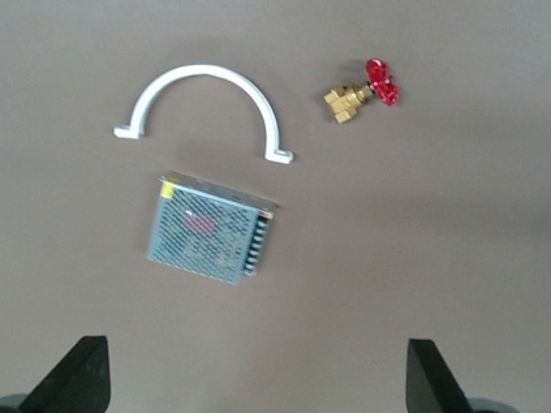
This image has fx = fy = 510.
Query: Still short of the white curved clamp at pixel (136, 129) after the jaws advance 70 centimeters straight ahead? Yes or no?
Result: No
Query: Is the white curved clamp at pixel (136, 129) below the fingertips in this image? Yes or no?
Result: No.
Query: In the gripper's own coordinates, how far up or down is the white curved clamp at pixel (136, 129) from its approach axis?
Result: The TCP, moving up or down in the gripper's frame to center on the white curved clamp at pixel (136, 129), needs to go 7.7 centimeters up.
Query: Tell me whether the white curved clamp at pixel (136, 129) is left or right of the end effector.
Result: In this image, the white curved clamp at pixel (136, 129) sits on the gripper's left.
